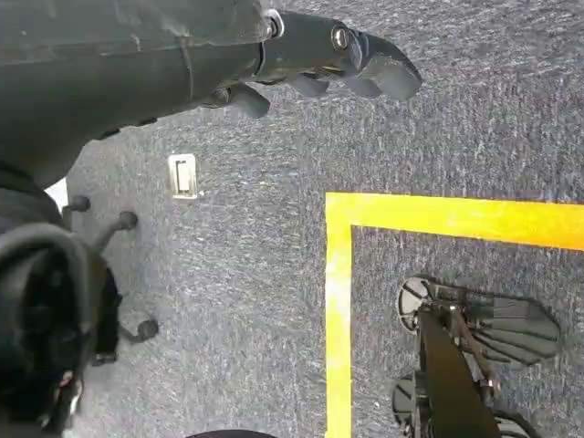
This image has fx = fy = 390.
viewer distance to the spot at pixel (350, 322): 28.1 inches
closer to camera (the spot at pixel (226, 224) vs the spot at pixel (480, 119)): the spot at pixel (480, 119)
farther from viewpoint the spot at pixel (129, 276) vs the spot at pixel (537, 306): the spot at pixel (129, 276)
the spot at pixel (129, 276) → the spot at pixel (435, 116) length: 39.7 inches
distance from camera to the spot at pixel (268, 319): 33.5 inches
3D dist the spot at pixel (480, 119) to the spot at pixel (226, 224): 22.8 inches
the spot at pixel (435, 116) distance from lens: 22.2 inches
